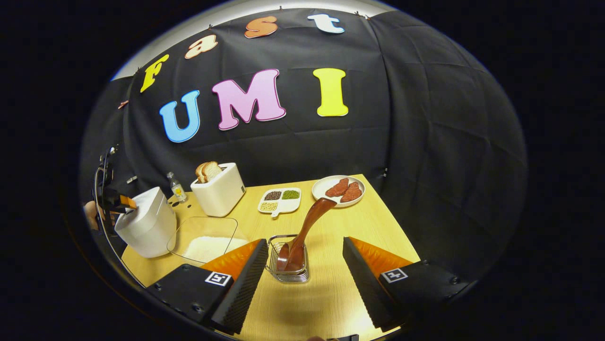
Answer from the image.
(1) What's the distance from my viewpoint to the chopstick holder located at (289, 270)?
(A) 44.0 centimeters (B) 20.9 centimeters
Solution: B
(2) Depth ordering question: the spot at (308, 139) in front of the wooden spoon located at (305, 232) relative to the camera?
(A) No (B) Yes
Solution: A
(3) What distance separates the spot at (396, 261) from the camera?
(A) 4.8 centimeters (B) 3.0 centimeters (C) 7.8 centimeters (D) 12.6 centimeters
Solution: C
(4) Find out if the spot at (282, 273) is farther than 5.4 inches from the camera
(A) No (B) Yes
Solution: B
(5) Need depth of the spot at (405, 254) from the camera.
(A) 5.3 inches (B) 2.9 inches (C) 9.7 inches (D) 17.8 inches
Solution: C
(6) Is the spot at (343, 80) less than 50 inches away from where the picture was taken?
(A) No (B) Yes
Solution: B
